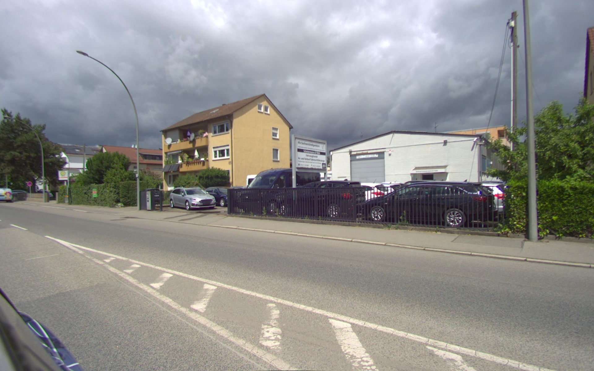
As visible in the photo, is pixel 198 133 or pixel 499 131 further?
pixel 499 131

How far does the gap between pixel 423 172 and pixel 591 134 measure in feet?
66.2

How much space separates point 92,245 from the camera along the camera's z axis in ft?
27.0

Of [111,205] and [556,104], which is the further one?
[111,205]

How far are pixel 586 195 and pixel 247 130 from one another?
102ft

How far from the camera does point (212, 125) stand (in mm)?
35971

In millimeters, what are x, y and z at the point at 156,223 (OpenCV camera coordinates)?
(-6493, 1792, 14702)

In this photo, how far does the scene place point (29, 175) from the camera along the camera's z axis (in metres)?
44.1

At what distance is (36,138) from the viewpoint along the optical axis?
45705 mm

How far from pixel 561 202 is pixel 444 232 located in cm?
284

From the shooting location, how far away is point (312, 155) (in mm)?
14737

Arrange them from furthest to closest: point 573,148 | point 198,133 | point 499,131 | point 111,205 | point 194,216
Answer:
point 499,131, point 198,133, point 111,205, point 194,216, point 573,148

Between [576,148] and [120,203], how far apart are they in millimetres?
27211

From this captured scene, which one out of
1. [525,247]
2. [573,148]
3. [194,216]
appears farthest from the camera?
[194,216]

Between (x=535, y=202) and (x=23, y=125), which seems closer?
(x=535, y=202)

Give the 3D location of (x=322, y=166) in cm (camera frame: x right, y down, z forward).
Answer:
(149, -86, 1545)

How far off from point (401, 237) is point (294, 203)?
18.6 ft

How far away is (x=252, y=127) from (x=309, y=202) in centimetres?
2508

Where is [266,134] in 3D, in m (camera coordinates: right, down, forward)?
(-3.18, -5.92, 37.68)

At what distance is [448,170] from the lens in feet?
91.8

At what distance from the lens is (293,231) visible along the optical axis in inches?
418

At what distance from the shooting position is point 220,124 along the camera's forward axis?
35217 millimetres

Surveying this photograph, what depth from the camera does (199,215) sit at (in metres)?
17.0
